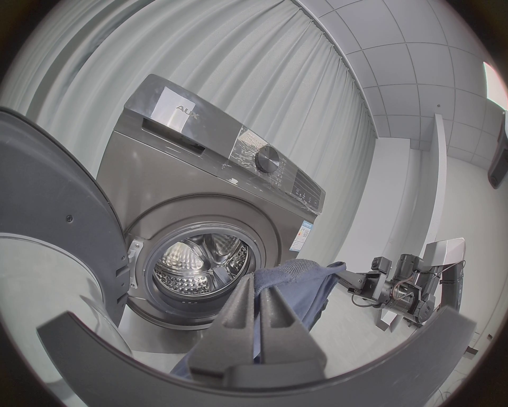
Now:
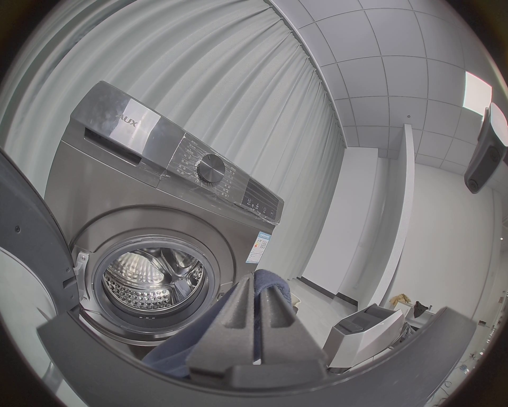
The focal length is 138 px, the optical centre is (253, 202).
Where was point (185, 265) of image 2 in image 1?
[223, 253]
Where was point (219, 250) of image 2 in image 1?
[268, 237]
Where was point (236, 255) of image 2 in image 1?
[282, 242]
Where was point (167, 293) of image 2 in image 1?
[205, 280]
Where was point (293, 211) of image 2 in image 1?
[324, 203]
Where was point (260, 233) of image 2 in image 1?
[304, 222]
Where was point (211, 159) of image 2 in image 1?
[267, 150]
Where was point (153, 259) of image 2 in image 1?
[195, 247]
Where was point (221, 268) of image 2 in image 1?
[267, 254]
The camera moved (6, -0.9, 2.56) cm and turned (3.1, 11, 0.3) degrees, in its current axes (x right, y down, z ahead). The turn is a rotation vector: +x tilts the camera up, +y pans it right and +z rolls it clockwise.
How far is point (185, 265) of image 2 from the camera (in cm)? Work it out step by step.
Same point in image 1: (223, 253)
Lens distortion: too large to triangulate
Depth ≈ 58.8 cm
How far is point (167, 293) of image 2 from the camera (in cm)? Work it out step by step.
Same point in image 1: (205, 280)
Lens distortion: too large to triangulate
Depth ≈ 49.1 cm
